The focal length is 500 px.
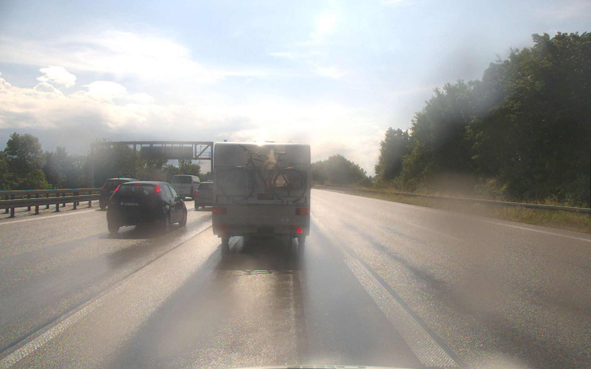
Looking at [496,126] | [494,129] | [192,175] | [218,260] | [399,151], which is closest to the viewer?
[218,260]

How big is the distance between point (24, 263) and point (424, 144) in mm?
37595

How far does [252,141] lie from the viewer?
11106 millimetres

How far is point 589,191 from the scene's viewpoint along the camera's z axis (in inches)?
822

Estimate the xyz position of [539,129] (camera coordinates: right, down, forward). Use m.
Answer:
(13.06, -2.69, 27.10)

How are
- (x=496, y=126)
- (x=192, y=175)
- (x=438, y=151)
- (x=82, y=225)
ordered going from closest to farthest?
(x=82, y=225), (x=496, y=126), (x=192, y=175), (x=438, y=151)

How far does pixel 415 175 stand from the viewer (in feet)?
186

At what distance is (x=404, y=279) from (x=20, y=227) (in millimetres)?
13345

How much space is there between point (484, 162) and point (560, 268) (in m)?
28.2

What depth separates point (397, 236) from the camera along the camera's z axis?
14310 millimetres

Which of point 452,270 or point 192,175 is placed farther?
point 192,175

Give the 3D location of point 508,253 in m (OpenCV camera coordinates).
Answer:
(4.62, 1.52, 11.04)

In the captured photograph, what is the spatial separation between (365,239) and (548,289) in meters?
6.60

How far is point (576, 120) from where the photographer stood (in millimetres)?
24536

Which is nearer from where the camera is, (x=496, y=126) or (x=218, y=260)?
(x=218, y=260)

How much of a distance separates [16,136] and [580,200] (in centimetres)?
7629

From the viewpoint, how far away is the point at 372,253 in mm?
10984

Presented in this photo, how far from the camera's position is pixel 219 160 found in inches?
423

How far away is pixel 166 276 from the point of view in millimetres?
8014

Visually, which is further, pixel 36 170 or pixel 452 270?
pixel 36 170

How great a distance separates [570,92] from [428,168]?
99.0 feet

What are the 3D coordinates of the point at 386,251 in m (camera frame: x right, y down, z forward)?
(1.99, 1.53, 11.43)

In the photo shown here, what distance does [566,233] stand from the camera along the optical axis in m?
15.9
